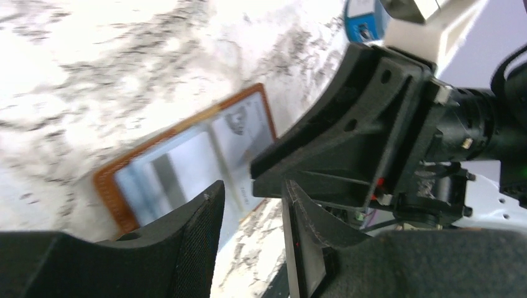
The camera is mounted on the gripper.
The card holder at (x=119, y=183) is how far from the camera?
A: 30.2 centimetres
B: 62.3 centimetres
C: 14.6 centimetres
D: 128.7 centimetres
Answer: C
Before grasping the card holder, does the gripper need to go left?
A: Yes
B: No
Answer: A
